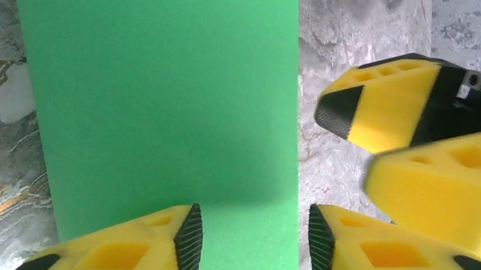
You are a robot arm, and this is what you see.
- My fingers vs the green sheet near (157, 0): how far apart, left to right?
[A] left: 2.7 cm
[B] right: 2.7 cm
- [A]
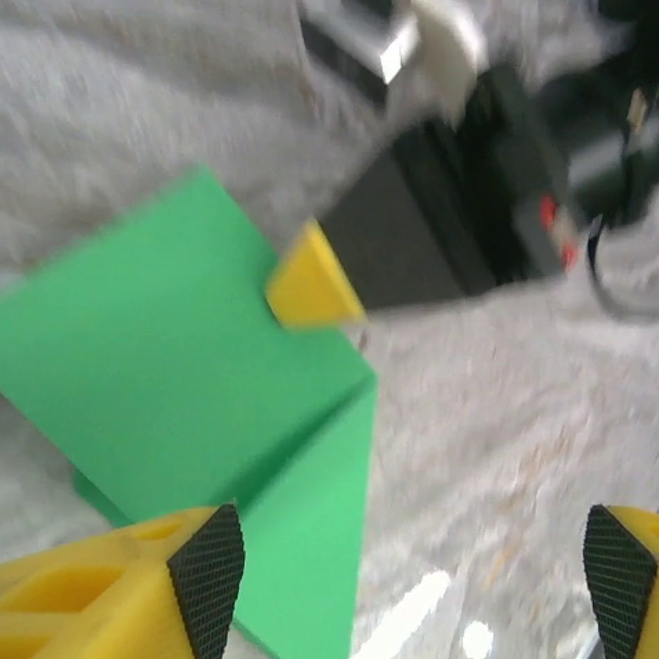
- My fingers vs the green sheet near (142, 351): how far apart, left to right?
[A] right: 8.8 cm
[B] left: 8.8 cm
- [B]
